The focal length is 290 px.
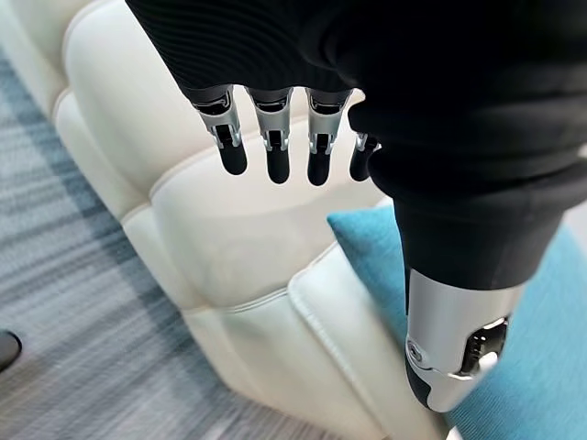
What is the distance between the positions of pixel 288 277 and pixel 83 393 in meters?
0.441

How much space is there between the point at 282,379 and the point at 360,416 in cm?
12.0

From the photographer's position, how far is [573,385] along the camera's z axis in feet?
0.675

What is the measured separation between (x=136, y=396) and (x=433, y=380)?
2.049ft

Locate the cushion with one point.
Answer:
[541,366]

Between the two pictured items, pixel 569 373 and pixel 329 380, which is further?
pixel 329 380

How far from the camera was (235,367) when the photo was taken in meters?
0.487

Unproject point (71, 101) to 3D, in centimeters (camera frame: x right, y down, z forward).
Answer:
(-29.1, -17.2, 36.3)

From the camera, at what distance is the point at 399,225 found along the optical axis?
0.065 meters

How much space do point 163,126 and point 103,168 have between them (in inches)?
6.58

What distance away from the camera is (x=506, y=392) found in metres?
0.212

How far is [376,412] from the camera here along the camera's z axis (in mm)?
320

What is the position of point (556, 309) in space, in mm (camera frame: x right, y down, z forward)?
(196, 56, 219)

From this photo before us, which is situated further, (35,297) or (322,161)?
(35,297)

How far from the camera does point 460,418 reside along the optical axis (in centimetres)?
24.5

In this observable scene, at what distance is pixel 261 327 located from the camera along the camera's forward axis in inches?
14.62

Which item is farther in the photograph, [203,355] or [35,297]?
[203,355]

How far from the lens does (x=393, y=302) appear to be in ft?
0.832
